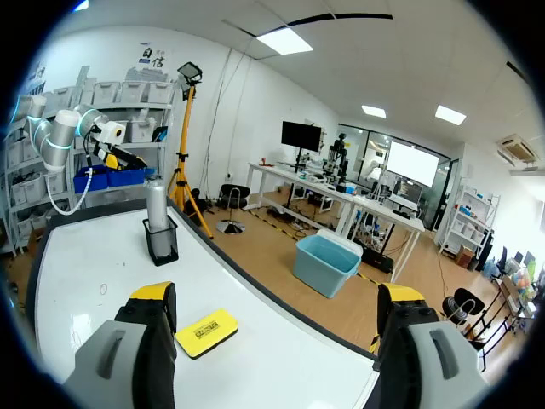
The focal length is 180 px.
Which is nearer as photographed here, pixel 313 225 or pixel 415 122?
pixel 313 225

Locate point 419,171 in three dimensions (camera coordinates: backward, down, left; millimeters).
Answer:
(-1468, -402, -1547)

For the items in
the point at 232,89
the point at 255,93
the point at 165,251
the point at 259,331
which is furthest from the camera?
the point at 255,93

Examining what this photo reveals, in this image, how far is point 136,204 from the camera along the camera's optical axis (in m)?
0.603

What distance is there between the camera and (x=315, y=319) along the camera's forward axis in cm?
113.3

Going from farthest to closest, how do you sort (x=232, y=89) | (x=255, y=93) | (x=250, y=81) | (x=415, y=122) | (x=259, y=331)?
1. (x=415, y=122)
2. (x=255, y=93)
3. (x=250, y=81)
4. (x=232, y=89)
5. (x=259, y=331)

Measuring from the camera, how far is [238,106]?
8.467 ft

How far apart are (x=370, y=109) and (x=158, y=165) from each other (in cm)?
467.7

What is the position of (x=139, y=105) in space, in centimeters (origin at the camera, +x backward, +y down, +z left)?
(-115.1, -102.0, 136.0)

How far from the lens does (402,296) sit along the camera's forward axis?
0.065 m

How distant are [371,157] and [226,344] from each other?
586.5 cm

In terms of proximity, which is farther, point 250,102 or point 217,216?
point 250,102

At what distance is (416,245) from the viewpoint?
264.1 cm

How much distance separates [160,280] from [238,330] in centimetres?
21.0

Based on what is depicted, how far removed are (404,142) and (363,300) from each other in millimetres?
4953

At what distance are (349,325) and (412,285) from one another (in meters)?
1.160

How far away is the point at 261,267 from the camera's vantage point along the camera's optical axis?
1.631 meters

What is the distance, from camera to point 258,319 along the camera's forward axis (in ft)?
0.986

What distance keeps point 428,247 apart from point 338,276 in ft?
9.894

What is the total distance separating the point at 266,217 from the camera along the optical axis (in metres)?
2.713

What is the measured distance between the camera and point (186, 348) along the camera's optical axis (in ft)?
0.599

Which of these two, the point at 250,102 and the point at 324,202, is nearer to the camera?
the point at 250,102

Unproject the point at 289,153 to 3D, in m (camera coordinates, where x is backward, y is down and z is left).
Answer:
(-3.977, -1.256, -0.277)
